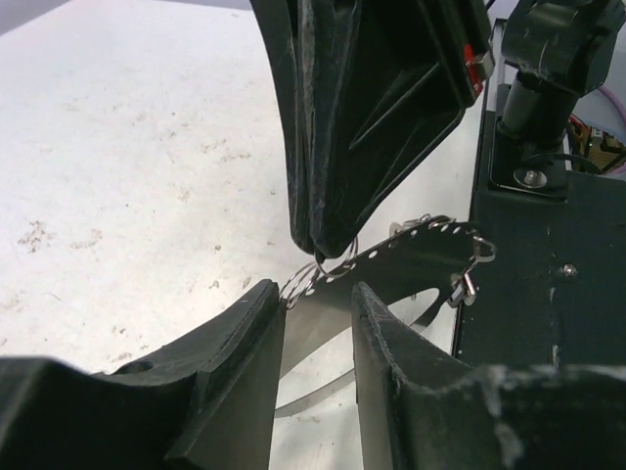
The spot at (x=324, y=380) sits 27.1 centimeters from the camera.
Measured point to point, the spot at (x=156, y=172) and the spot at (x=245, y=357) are 36.8 centimeters apart.
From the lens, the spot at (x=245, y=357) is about 9.0 centimeters away.
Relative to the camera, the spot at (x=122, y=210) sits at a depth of 38.5 centimeters.
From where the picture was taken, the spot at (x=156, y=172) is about 41.9 centimeters away.
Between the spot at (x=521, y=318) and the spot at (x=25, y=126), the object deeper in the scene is the spot at (x=25, y=126).
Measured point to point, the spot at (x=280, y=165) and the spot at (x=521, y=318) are 25.6 centimeters apart.
